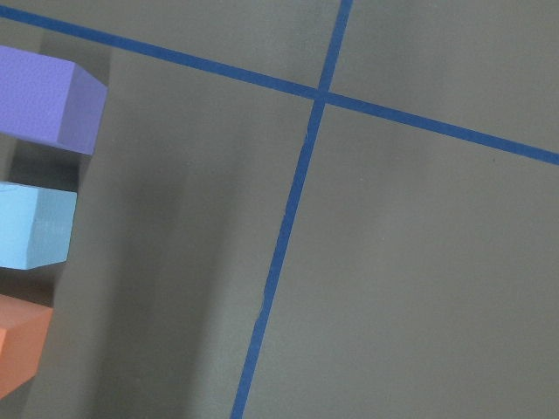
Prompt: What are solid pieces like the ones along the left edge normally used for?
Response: stacking and building

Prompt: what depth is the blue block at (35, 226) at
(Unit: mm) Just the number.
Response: 288

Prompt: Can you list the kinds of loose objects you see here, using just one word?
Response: blocks

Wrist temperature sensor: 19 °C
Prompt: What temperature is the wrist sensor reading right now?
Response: 19 °C

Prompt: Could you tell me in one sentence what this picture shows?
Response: Purple, light blue and orange blocks sit along the left edge of a grey surface marked with two crossing blue lines.

